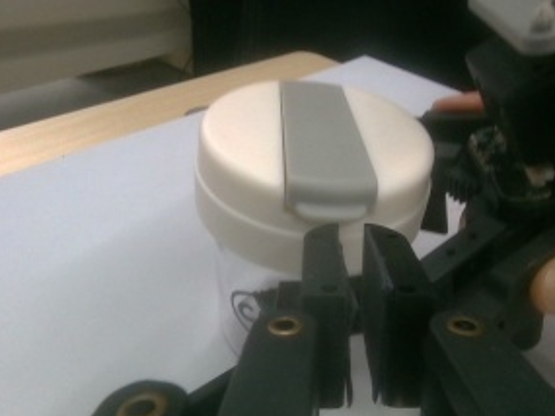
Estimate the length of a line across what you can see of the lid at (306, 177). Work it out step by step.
Physical size ≈ 6.9 cm
Edges: (197, 177), (429, 177)
Size in pixels = 429 - 197 = 232 px
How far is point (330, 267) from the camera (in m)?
0.084
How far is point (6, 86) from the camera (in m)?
1.305
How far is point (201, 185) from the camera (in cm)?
13.1
